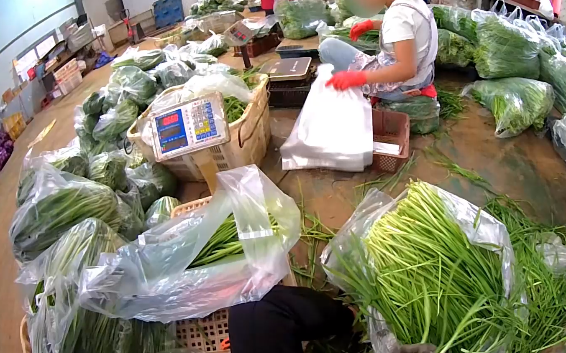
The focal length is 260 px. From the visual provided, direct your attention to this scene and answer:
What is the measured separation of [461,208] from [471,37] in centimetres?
148.1

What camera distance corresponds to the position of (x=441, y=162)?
1047 mm

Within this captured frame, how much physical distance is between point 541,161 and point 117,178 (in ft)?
6.885

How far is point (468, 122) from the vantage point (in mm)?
1181

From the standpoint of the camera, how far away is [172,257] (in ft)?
1.647

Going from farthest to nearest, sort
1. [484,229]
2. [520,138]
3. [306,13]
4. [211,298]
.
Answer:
[306,13] → [520,138] → [484,229] → [211,298]

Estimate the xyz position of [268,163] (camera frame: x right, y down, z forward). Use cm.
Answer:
(-6.9, -6.3, 121.2)

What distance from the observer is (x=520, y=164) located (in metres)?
0.909

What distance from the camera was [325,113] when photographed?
1.062 m

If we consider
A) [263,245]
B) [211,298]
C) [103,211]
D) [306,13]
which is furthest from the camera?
[306,13]

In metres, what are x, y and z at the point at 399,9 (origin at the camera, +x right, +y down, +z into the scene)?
(0.458, -0.701, 0.813)

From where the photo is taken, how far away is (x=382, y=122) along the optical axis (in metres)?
1.161

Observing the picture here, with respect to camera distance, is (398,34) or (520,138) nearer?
(398,34)

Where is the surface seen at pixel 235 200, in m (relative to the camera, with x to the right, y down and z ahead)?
(-0.070, 0.035, 0.375)

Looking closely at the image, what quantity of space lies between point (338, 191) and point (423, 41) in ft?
2.483

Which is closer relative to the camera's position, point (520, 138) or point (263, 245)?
point (263, 245)

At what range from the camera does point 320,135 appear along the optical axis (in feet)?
3.510

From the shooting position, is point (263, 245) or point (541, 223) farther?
point (541, 223)

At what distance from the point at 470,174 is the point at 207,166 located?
1.125 metres

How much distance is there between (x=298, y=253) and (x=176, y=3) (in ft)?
21.809

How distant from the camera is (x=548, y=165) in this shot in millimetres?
846

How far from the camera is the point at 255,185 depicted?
14.94 inches

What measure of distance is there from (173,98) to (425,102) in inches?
45.70
